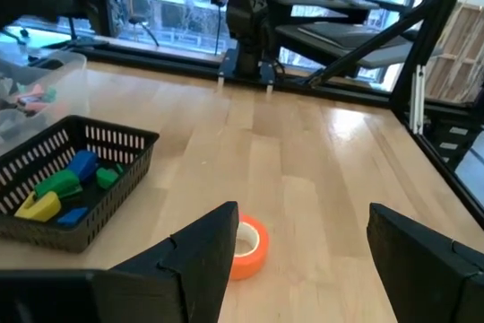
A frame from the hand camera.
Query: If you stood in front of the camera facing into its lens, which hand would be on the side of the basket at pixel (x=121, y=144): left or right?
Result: right
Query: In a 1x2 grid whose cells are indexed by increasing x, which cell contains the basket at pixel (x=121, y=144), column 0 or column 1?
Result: column 0
